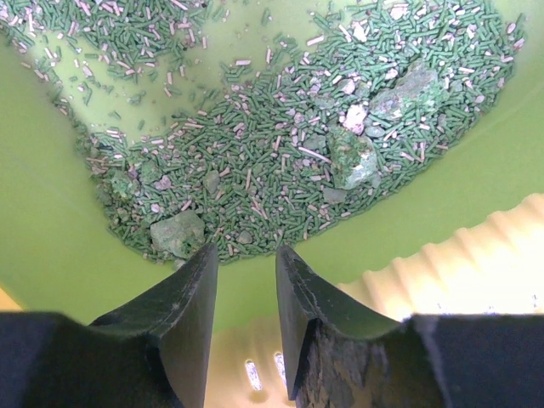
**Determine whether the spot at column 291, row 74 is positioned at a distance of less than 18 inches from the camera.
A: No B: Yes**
B

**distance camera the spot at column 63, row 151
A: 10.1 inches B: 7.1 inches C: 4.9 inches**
B

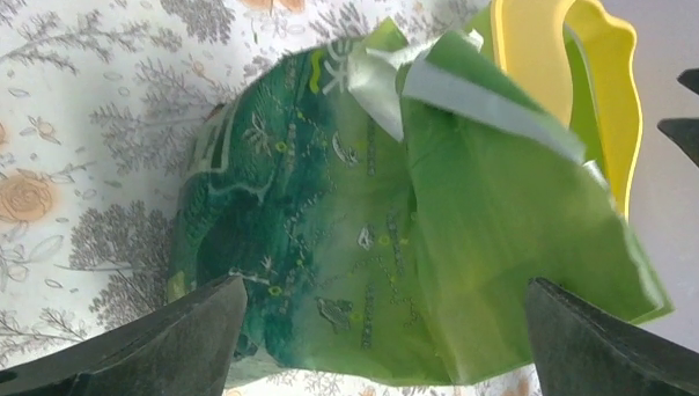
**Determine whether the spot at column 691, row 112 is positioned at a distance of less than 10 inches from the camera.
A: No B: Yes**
A

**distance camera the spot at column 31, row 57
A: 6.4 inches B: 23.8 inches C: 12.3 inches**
C

